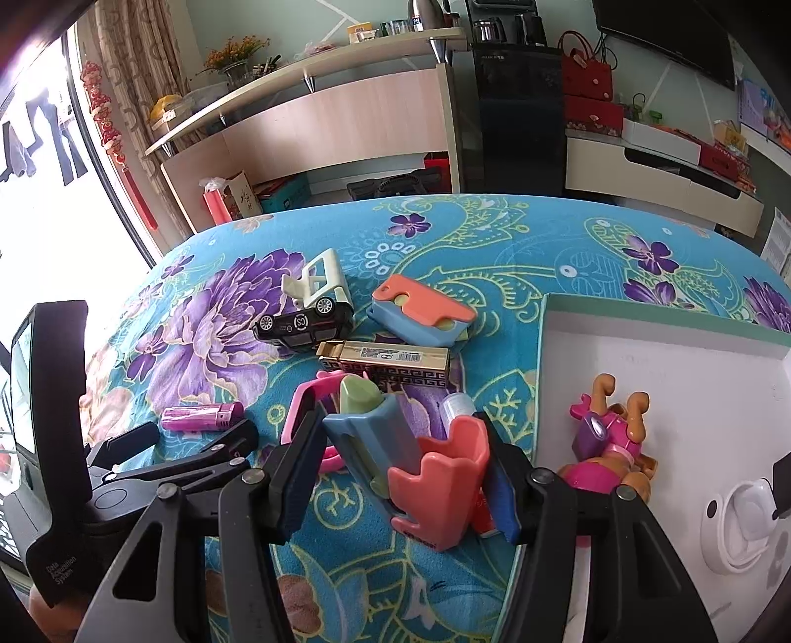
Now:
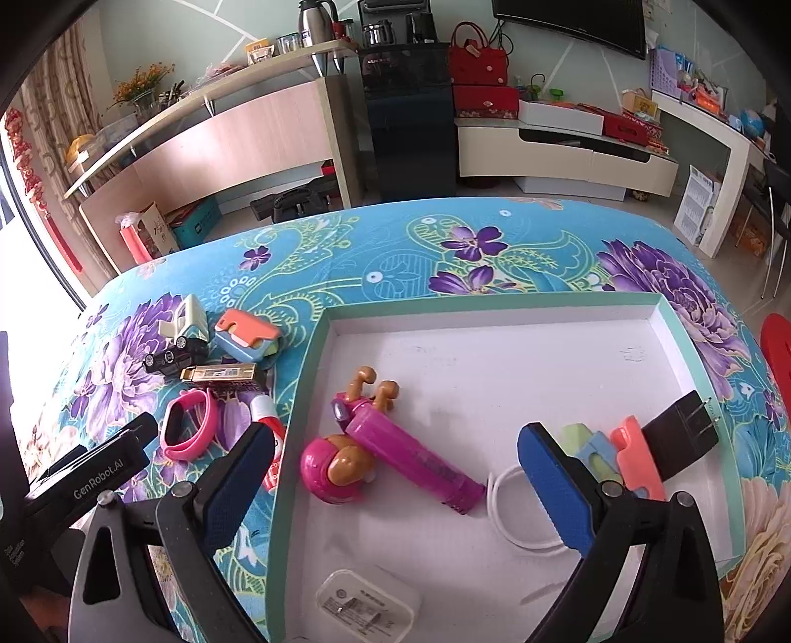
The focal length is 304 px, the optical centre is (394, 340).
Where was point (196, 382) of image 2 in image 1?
[344, 362]
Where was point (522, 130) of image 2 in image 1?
[627, 149]
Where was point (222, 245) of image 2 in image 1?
[355, 207]
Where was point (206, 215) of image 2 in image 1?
[296, 193]
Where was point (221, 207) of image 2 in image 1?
[311, 187]
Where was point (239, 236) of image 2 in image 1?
[376, 200]
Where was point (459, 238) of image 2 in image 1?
[636, 248]
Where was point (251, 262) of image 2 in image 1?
[405, 228]
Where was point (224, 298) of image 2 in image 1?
[371, 264]
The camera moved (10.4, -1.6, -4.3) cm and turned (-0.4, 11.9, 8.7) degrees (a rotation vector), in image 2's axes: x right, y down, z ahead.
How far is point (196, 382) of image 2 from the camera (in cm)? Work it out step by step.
In image 1: (344, 362)
Lens distortion: too large to triangulate
Depth by eye ≈ 21.6 cm
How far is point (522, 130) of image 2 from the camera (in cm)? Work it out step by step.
In image 1: (627, 149)
Lens distortion: too large to triangulate
Depth by eye ≈ 96.3 cm
